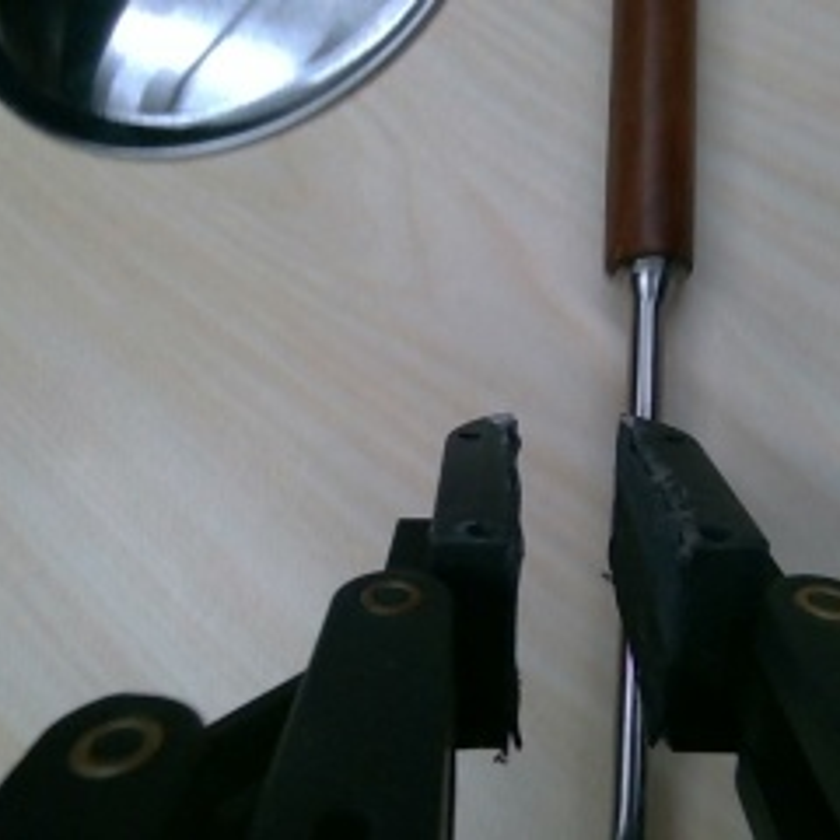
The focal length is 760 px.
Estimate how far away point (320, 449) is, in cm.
16.3
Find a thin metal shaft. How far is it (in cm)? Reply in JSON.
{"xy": [652, 271], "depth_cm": 14.7}
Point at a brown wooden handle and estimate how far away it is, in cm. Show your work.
Position in the image: (652, 78)
Opposite edges: (611, 135), (692, 137)
Apparent size = sqrt((692 - 611)^2 + (137 - 135)^2) = 81 px
Real size: about 1.6 cm
Distance = focal length * real size / apparent size = 760 * 1.6 / 81 = 15.0 cm
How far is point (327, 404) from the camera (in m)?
0.165
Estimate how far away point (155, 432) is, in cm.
17.0
